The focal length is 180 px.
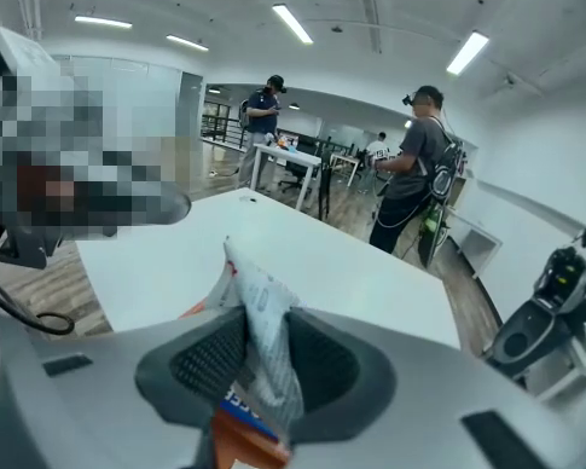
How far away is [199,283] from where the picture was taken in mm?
284

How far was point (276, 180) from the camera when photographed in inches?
135.23

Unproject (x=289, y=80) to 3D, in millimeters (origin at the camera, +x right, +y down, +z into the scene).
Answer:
(11, -3845, 3692)

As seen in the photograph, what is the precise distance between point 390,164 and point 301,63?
170.11 inches

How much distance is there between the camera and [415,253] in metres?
2.449

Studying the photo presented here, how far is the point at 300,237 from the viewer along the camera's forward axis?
1.660 feet

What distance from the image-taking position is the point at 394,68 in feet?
8.982

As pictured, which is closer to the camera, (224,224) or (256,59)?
(224,224)

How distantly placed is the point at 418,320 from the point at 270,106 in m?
2.513

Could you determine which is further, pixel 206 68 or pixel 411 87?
pixel 206 68

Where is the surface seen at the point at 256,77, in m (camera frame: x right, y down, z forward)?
(-0.884, -4.271, 3.906)

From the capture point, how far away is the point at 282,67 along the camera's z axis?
3549mm

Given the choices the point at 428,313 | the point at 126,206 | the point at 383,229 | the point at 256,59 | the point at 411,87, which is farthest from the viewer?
the point at 256,59

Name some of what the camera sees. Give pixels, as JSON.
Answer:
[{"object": "packet", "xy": [260, 312]}]

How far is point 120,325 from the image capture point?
170 mm

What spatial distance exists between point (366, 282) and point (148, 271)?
1.493 ft

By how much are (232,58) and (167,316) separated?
653.4 centimetres

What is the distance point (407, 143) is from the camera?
0.973 m
